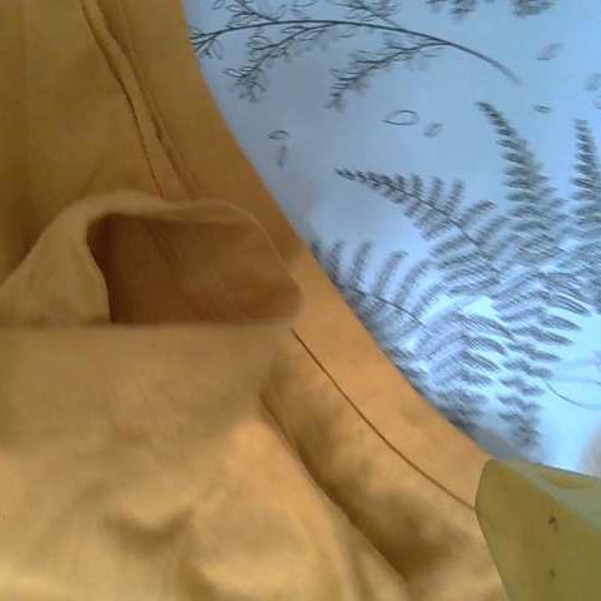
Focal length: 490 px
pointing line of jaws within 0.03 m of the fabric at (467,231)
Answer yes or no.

No.

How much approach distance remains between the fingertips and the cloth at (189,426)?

Approx. 0.024 m.

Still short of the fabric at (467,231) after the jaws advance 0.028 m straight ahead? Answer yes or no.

Yes.

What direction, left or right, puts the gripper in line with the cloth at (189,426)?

Left.

